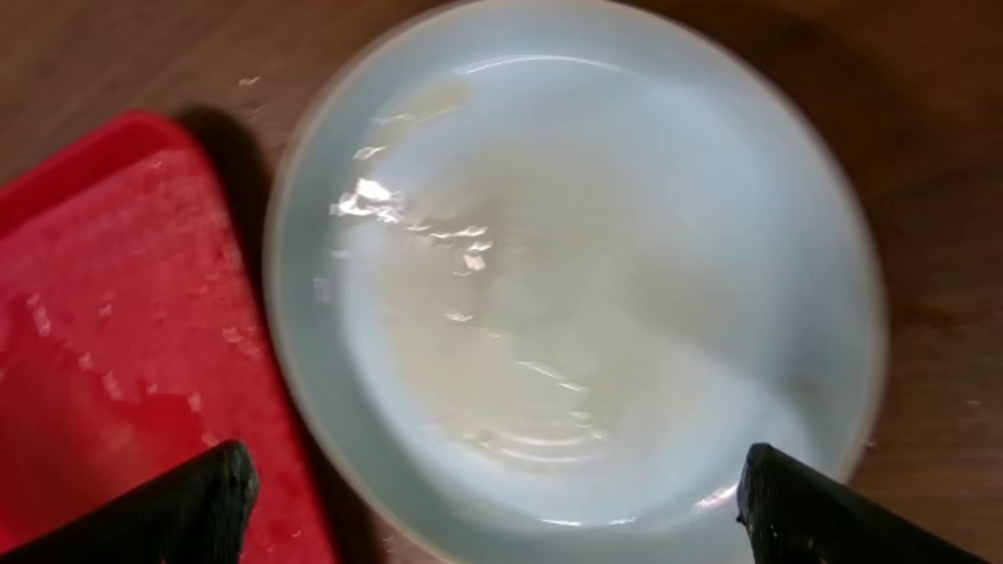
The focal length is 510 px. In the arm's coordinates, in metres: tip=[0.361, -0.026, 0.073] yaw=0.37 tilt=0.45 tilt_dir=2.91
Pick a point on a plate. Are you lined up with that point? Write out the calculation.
Plate: pixel (572, 295)
Where the gripper would land: (589, 343)
Error right in the image ≈ -0.006 m
Error up in the image ≈ 0.015 m
Image right, in the arm's axes = (cos(yaw), sin(yaw)) = (cos(0.37), sin(0.37)) = (0.932, 0.362)
Image up, in the arm's axes = (-sin(yaw), cos(yaw)) = (-0.362, 0.932)
Move = error right × image right + error up × image up = -0.006 × (0.932, 0.362) + 0.015 × (-0.362, 0.932) = (-0.011, 0.012) m
Target = tip + move = (0.361, -0.026) + (-0.011, 0.012) = (0.350, -0.014) m
Length of the move = √((-0.011)² + 0.012²) = 0.016 m
Lined up (within 0.02 m)? 0.016 < 0.02, so yes
